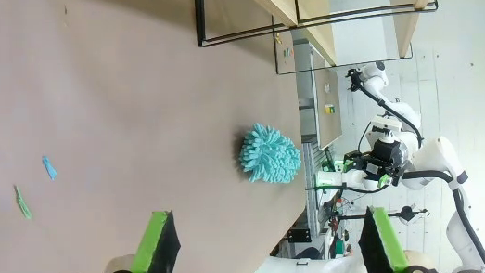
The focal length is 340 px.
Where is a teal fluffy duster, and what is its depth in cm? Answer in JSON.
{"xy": [269, 155], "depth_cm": 65.9}
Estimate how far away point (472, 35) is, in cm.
268.8
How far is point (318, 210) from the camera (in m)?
2.629
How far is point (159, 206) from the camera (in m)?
0.387
